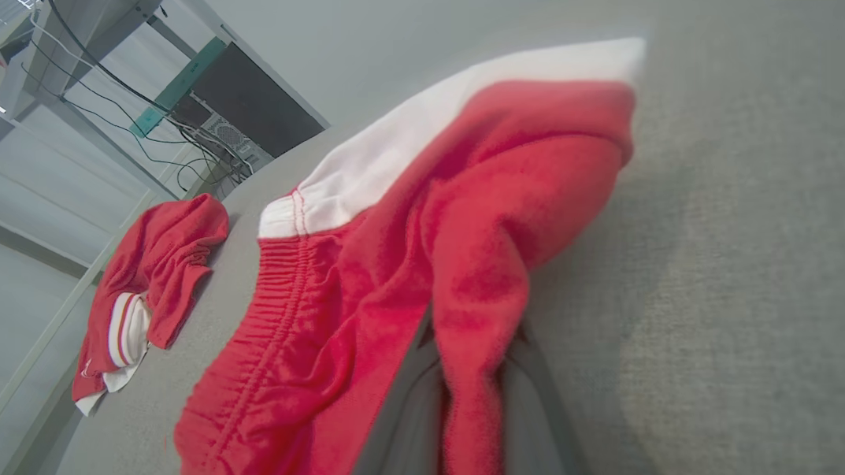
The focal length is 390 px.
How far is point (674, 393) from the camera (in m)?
0.100
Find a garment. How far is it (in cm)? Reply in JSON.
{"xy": [155, 271], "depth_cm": 35.6}
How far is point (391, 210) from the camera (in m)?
0.113
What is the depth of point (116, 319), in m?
0.349
